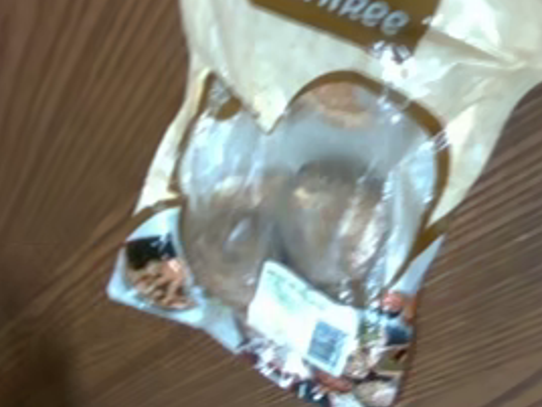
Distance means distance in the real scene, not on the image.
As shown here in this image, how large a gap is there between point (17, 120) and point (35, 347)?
167 mm

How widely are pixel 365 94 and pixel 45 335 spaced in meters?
0.316

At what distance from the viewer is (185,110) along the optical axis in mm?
308

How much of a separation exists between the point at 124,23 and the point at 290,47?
0.112 m

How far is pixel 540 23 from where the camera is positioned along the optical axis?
7.97 inches

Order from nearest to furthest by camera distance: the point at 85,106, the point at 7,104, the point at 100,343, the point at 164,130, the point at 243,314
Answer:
the point at 243,314 < the point at 164,130 < the point at 85,106 < the point at 7,104 < the point at 100,343

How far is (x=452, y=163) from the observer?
0.780 feet

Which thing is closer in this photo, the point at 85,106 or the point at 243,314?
the point at 243,314

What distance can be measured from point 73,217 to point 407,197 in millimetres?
223

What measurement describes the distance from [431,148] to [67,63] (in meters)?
0.209

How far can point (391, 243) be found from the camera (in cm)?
25.5

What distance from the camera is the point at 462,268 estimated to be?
26.1 centimetres

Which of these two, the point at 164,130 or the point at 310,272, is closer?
the point at 310,272

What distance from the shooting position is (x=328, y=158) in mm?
257

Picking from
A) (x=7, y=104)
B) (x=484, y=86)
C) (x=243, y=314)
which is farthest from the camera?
(x=7, y=104)

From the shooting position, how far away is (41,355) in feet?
1.548

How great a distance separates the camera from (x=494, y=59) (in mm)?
210

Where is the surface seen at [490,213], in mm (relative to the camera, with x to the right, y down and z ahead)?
(85, 4, 246)

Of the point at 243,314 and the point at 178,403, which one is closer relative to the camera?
the point at 243,314

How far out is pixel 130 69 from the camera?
33.0cm

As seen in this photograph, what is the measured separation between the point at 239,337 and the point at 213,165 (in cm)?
8.2

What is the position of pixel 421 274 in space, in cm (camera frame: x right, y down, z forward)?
(6.2, 2.9, 26.5)

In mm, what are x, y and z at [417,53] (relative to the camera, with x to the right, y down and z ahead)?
(51, -51, 221)
